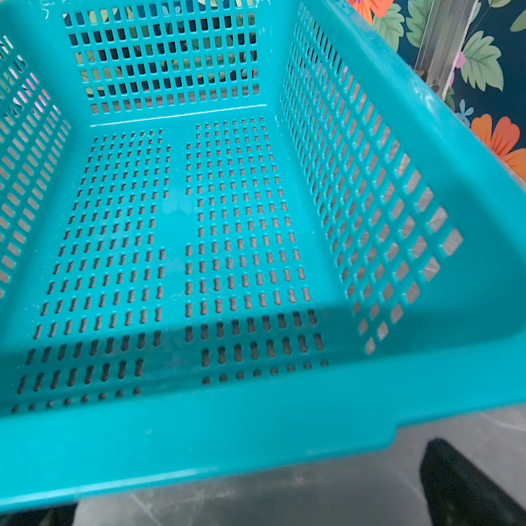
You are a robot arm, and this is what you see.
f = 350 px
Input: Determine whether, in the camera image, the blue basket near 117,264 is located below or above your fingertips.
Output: above
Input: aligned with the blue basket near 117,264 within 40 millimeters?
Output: no
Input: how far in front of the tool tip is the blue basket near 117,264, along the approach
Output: 5.7 inches
